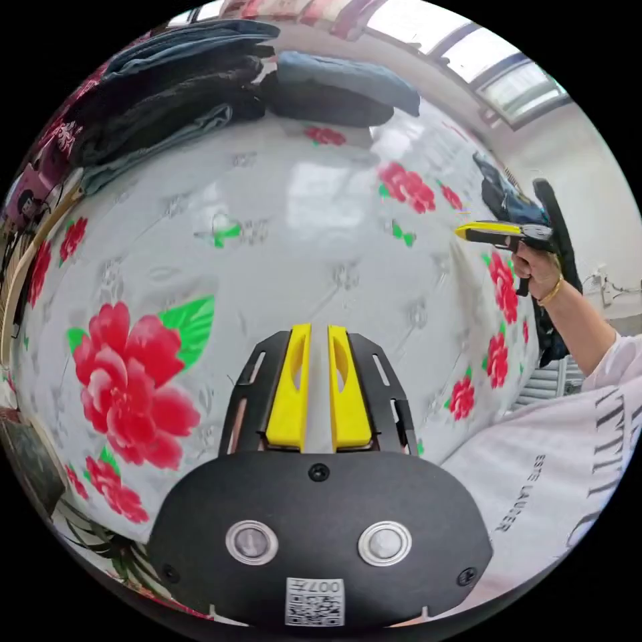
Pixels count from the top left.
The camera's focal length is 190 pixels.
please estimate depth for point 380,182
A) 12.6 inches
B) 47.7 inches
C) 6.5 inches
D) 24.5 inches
A) 12.6 inches
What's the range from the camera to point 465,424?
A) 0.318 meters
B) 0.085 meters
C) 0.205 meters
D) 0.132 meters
A) 0.318 meters
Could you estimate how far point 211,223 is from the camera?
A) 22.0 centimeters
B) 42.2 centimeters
A) 22.0 centimeters
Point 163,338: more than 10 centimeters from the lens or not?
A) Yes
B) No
A) Yes
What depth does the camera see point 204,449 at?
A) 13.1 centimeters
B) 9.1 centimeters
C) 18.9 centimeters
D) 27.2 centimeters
C) 18.9 centimeters
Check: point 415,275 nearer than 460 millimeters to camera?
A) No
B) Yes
B) Yes
